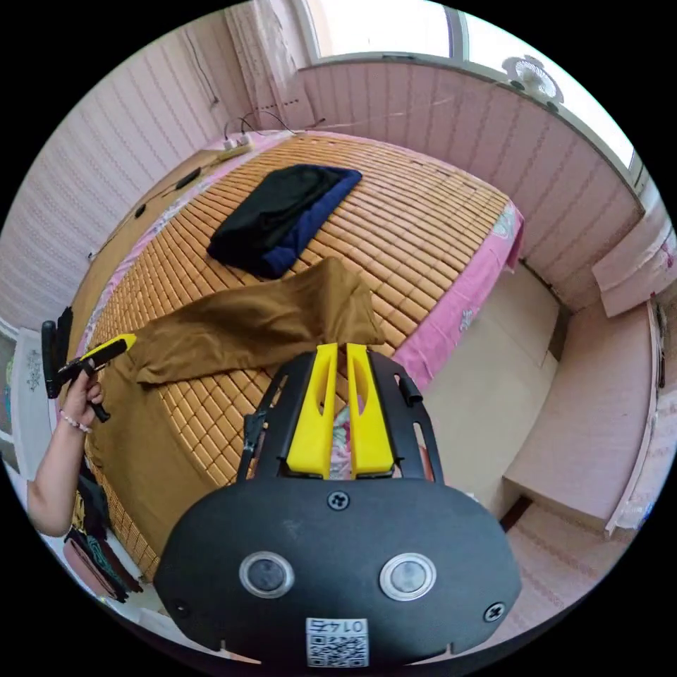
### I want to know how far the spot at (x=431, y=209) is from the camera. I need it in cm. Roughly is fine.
Looks like 33 centimetres.

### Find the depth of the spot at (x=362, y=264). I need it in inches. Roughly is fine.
Roughly 12 inches from the viewpoint.

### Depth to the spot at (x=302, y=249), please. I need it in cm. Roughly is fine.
Somewhere near 34 centimetres.

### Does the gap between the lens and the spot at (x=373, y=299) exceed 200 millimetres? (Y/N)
Y

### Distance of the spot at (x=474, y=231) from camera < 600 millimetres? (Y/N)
Y

